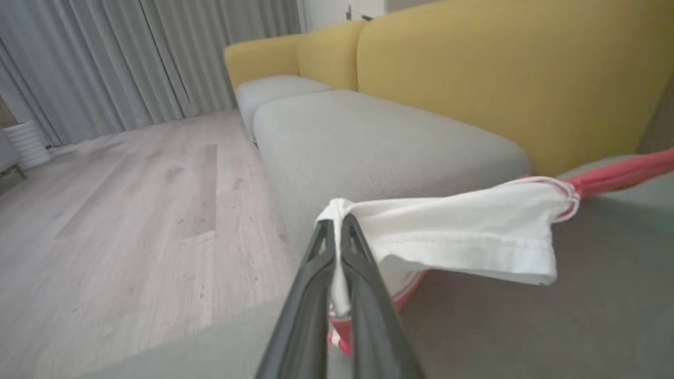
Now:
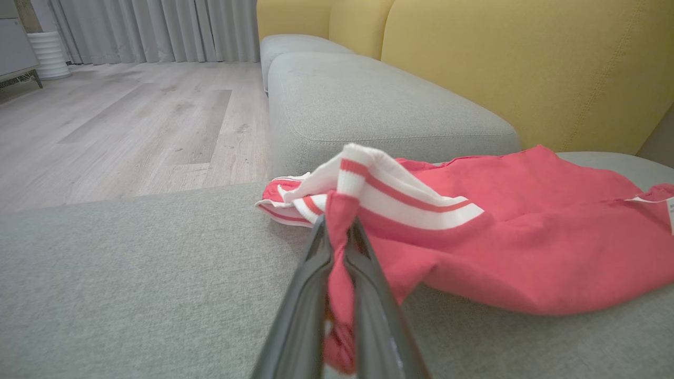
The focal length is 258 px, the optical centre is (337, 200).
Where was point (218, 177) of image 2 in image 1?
[227, 244]
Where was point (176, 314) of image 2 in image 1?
out of view
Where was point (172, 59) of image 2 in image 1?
[151, 122]
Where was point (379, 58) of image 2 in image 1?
[357, 88]
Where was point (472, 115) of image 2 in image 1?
[475, 143]
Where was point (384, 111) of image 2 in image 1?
[391, 160]
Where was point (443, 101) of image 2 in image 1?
[443, 134]
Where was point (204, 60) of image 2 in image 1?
[182, 117]
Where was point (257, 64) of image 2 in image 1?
[235, 111]
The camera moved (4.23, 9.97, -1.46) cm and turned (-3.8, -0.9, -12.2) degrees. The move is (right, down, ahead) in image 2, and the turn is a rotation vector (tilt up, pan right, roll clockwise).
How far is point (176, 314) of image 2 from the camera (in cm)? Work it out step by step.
Match in image 1: out of view, so can't triangulate
Depth by eye ≈ 14.4 cm
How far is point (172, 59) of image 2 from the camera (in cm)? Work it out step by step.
Match in image 1: (151, 122)
Lens distortion: small
Without the rotation = (151, 122) rotated by (3.8, 0.9, 12.2) degrees = (175, 66)
Parallax in y = 66 − 59 = 7 px, too small to triangulate
Depth by eye ≈ 281.3 cm
